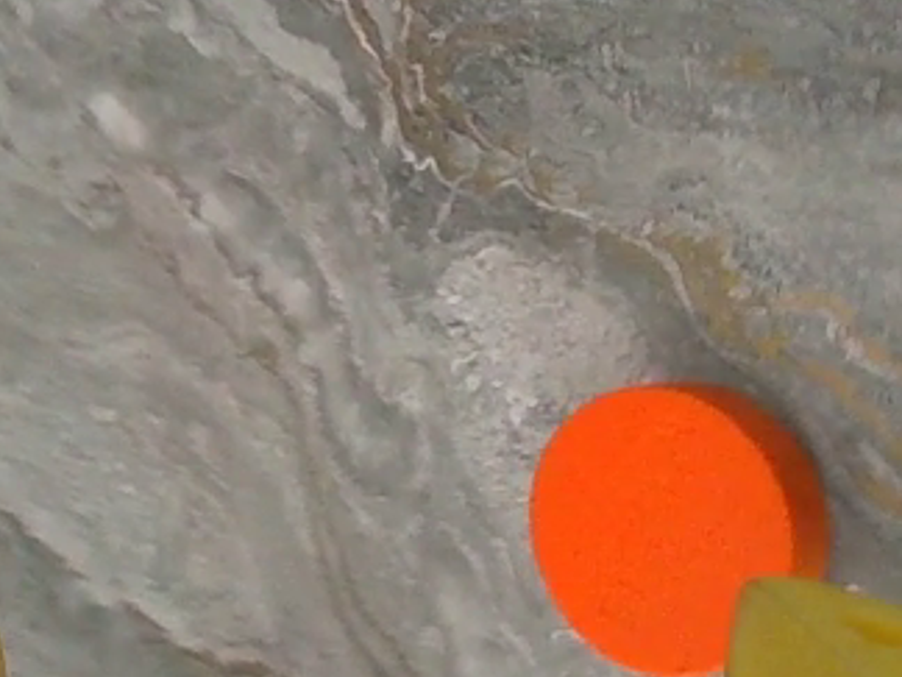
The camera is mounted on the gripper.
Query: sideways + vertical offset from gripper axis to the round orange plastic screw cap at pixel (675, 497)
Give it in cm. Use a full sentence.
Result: The in-plane displacement from the gripper axis to the round orange plastic screw cap at pixel (675, 497) amounts to 5.5 cm right and 5.1 cm down.
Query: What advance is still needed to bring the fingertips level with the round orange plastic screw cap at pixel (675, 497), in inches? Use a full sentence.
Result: Only counting the approach direction, the round orange plastic screw cap at pixel (675, 497) is forward of the fingertip plane by 3.2 in.
